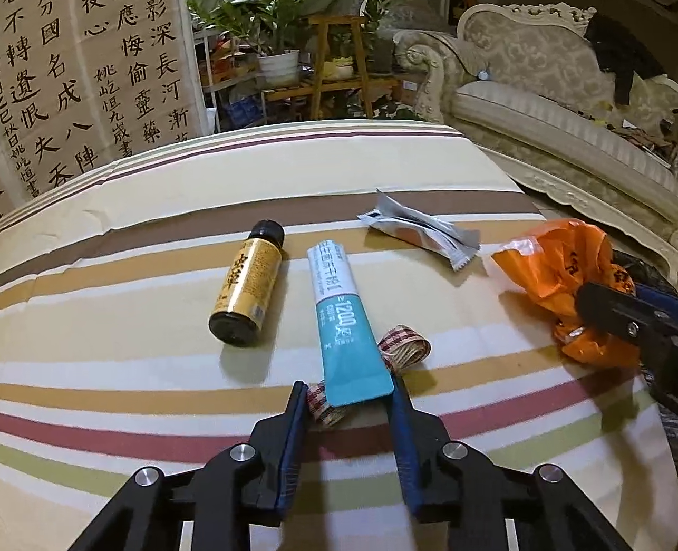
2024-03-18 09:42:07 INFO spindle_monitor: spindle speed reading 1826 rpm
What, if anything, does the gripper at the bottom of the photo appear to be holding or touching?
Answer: A tube and a ribbon-like item
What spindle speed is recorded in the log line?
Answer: The recorded spindle speed is 1826 rpm.
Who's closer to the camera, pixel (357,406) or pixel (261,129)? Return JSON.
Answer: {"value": "pixel (357,406)"}
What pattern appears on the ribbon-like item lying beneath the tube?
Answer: It has a checked pattern.
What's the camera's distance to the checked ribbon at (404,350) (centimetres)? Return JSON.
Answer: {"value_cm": 12.2}
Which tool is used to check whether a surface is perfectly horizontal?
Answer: A spirit level
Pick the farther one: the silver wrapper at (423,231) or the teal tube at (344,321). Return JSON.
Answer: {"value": "silver wrapper"}
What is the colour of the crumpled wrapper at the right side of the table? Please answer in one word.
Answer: Orange
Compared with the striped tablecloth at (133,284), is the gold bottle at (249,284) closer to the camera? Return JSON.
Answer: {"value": true}
